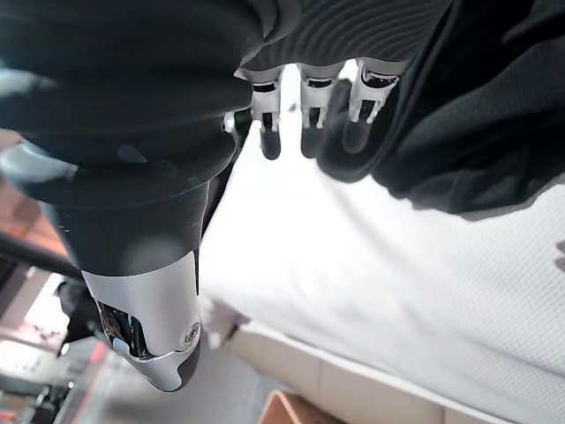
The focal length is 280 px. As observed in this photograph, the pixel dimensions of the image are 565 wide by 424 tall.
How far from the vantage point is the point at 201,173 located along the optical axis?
0.062 metres

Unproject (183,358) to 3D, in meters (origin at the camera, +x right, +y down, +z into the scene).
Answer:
(-0.030, 0.044, 0.092)

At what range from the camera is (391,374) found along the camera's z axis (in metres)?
0.392

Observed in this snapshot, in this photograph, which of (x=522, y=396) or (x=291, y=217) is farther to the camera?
(x=291, y=217)

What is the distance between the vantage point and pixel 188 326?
8.8cm

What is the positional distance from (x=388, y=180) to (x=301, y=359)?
1.469 feet

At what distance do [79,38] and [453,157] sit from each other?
0.219 metres

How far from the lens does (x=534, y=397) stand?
224mm

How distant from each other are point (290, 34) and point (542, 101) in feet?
0.465

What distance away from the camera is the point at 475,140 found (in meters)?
0.179

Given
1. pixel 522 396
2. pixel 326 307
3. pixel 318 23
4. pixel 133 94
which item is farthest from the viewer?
pixel 326 307

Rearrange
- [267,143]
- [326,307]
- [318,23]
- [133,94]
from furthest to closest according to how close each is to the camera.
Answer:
[326,307]
[267,143]
[318,23]
[133,94]

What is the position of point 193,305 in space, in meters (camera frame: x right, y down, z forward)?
(-0.025, 0.026, 0.088)

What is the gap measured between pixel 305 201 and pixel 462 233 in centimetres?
22.0

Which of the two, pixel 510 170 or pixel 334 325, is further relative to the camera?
pixel 334 325

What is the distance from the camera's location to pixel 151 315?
0.076 m

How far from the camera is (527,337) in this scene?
0.645 feet

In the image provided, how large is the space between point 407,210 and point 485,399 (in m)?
0.198

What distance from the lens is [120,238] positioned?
62 mm

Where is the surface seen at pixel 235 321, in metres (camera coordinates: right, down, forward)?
(-0.113, 0.290, 0.827)

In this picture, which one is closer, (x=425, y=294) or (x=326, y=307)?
(x=425, y=294)

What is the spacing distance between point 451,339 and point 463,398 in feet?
0.325

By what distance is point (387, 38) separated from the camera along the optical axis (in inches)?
3.31
